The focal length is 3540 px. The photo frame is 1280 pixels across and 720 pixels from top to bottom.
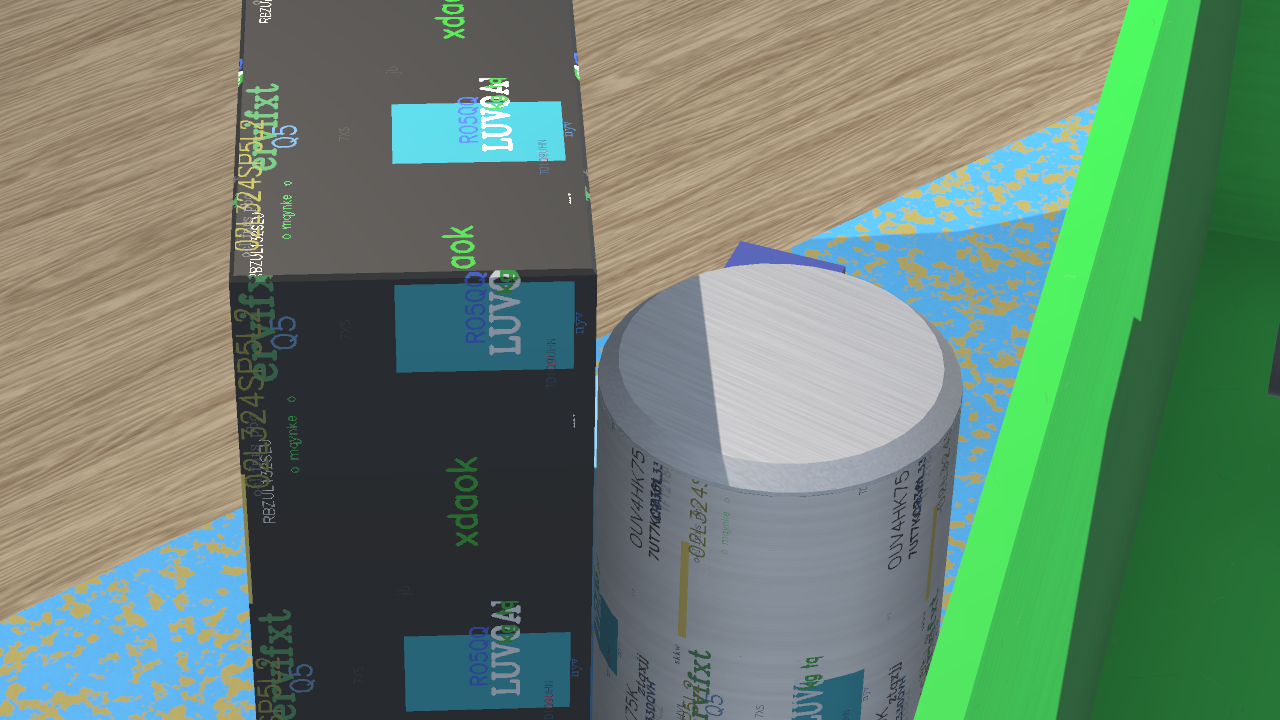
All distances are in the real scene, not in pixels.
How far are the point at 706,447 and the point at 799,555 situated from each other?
1.14 inches

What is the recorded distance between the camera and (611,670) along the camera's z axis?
29.34 inches

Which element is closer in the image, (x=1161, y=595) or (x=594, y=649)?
(x=594, y=649)

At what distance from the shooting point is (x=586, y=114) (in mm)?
2172

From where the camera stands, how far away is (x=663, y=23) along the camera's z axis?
225.6cm

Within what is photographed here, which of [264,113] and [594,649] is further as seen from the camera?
[594,649]

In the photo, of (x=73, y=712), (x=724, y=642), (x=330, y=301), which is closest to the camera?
(x=330, y=301)

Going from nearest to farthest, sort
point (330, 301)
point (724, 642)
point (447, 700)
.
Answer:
point (330, 301) → point (447, 700) → point (724, 642)

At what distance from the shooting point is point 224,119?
216.0 cm

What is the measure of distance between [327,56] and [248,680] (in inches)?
8.61

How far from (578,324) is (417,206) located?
3.4 centimetres

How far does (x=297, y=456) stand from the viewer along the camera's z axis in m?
0.59

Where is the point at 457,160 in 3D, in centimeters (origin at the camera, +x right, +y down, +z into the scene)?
(-3.1, -3.4, 59.7)

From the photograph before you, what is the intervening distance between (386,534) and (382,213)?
0.06 m

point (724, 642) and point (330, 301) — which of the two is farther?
point (724, 642)

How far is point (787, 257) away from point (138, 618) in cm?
18.8

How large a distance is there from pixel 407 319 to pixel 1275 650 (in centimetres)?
30.4

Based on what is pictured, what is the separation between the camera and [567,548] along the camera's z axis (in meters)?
0.61

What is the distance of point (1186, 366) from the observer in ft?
2.92

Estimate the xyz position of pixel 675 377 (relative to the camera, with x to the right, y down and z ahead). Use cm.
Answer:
(0.7, 0.4, 71.0)

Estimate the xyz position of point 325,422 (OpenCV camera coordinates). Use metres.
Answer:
(-0.052, 0.010, 0.589)

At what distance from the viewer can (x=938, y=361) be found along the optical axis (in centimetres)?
71.6

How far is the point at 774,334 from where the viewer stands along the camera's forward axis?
0.72 metres
